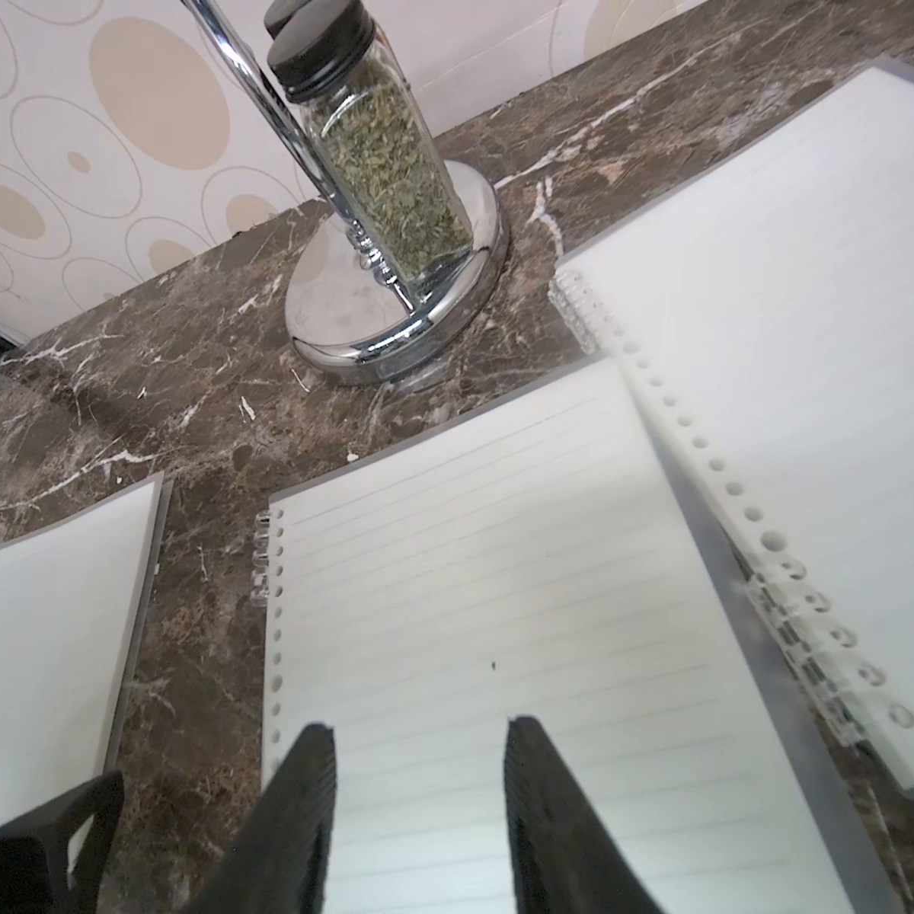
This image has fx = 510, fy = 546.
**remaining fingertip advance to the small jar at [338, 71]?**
16.4cm

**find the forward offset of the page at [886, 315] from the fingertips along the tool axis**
10.9cm

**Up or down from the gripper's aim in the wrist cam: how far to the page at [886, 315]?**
Up by 5.1cm

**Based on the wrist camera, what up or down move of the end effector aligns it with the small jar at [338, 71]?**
Up by 12.2cm

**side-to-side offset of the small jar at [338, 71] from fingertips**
Left by 3.1cm

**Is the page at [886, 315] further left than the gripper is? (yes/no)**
No

